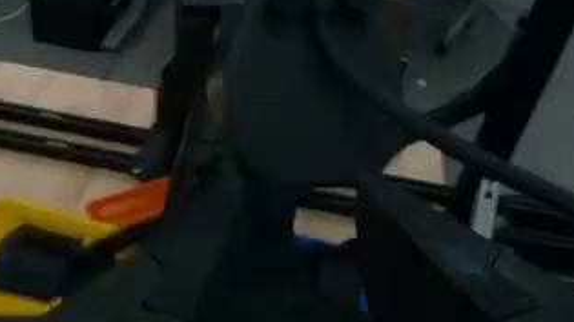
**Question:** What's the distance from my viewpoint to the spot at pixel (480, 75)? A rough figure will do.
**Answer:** approx. 2.70 metres

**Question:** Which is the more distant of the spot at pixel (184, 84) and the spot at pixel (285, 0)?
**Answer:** the spot at pixel (184, 84)

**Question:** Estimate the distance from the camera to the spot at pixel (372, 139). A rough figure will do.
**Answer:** approx. 0.19 metres

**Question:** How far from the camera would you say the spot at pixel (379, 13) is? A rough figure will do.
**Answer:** approx. 0.19 metres

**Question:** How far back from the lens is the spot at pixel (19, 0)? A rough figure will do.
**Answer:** approx. 2.67 metres

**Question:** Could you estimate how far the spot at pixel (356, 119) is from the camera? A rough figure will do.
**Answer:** approx. 0.19 metres

